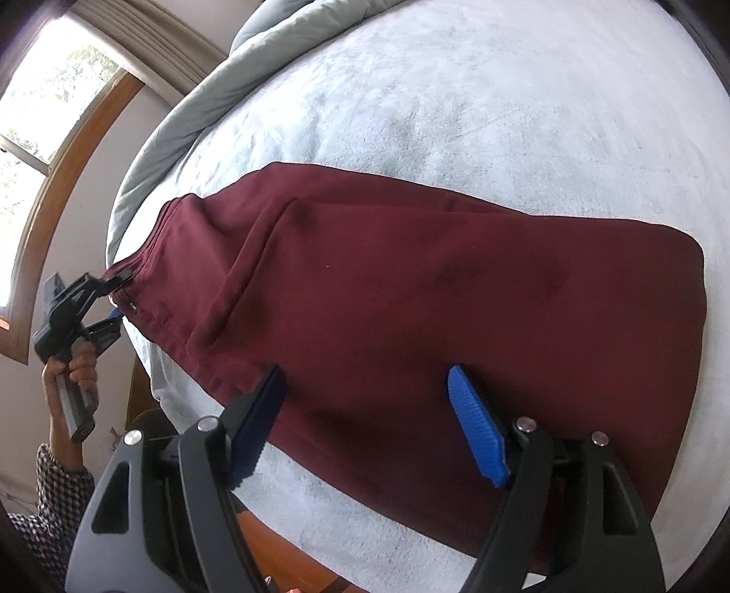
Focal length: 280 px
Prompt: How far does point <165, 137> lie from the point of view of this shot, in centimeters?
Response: About 46.4 centimeters

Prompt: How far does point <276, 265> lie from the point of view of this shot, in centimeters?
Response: About 18.6 centimeters

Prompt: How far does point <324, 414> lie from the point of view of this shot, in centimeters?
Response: About 13.8 centimeters

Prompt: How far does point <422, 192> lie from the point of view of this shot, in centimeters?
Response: About 17.1 centimeters

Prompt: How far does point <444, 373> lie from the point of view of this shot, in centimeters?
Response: About 12.7 centimeters

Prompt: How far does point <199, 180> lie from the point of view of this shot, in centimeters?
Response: About 39.9 centimeters

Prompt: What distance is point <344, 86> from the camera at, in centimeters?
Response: About 32.1 centimeters

